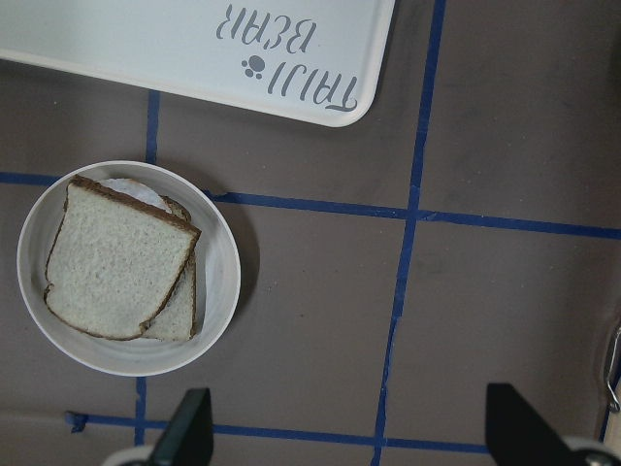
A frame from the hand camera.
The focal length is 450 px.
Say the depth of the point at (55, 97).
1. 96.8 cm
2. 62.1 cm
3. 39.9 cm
3.
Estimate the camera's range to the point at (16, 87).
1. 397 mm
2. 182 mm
1.
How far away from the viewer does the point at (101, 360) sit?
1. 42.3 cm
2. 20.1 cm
1.
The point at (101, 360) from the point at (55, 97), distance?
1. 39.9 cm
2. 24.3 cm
2.
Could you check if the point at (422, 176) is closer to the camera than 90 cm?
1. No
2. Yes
2.
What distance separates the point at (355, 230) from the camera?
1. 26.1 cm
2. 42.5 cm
2.
